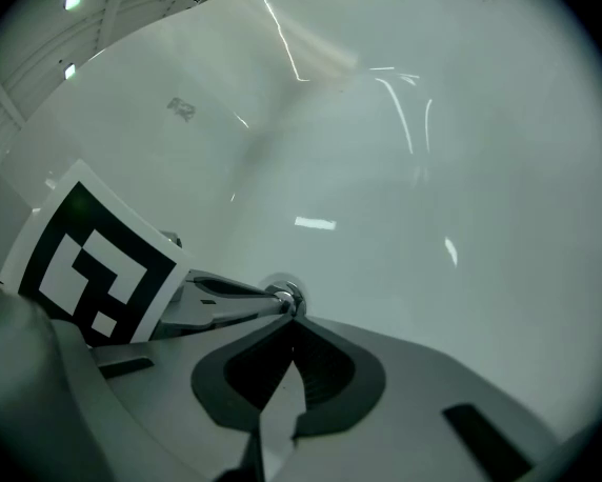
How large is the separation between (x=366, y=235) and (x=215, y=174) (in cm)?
31.0

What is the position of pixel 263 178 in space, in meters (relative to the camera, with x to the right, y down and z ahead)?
(-0.073, -0.124, 0.295)

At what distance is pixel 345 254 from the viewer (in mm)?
182

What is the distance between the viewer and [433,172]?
0.16 m

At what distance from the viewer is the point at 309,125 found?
307mm

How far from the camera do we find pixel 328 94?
33.6 cm

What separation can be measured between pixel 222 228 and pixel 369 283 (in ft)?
0.87

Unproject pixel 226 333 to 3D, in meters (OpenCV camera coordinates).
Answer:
(-0.040, 0.050, 0.074)

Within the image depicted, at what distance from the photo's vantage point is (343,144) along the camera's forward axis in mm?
246

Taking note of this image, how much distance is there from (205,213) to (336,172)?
0.25 meters

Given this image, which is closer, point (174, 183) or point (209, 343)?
point (209, 343)

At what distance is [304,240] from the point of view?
0.21 meters

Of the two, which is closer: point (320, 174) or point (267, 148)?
point (320, 174)

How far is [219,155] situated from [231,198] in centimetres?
10.7

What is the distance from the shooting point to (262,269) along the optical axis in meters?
0.22

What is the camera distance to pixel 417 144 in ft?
0.59

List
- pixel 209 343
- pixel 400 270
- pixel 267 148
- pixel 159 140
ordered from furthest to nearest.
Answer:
pixel 267 148, pixel 159 140, pixel 400 270, pixel 209 343

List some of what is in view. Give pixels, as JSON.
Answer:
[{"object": "stopper", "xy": [286, 296]}]
